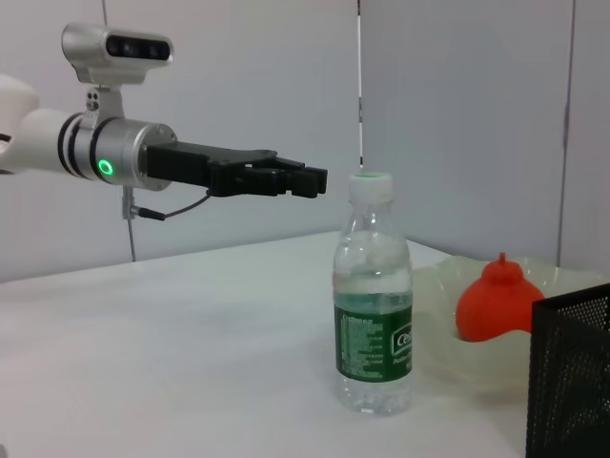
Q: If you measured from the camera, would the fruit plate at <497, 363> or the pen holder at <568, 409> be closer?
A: The pen holder
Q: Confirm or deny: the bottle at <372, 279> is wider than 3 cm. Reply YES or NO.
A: YES
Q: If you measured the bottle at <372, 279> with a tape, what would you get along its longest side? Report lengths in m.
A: 0.18 m
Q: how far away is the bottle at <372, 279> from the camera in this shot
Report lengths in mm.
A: 413 mm
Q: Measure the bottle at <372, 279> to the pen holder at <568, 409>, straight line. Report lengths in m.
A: 0.15 m
